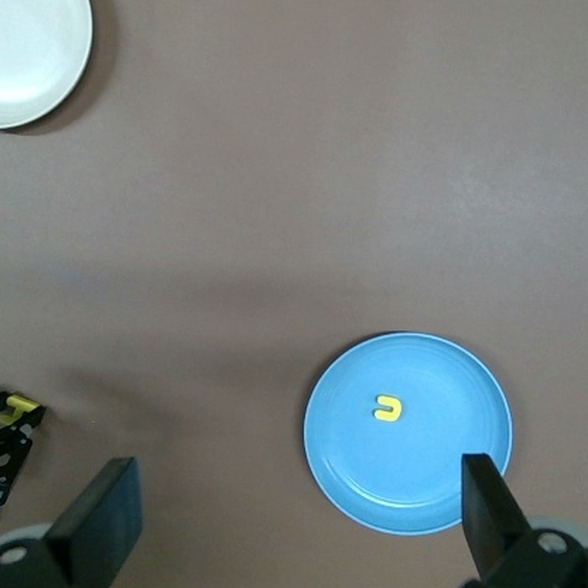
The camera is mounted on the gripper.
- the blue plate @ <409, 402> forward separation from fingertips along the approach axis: 14 inches
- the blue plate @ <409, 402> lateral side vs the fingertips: right
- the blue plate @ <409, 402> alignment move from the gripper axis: right by 3 inches; down by 5 inches
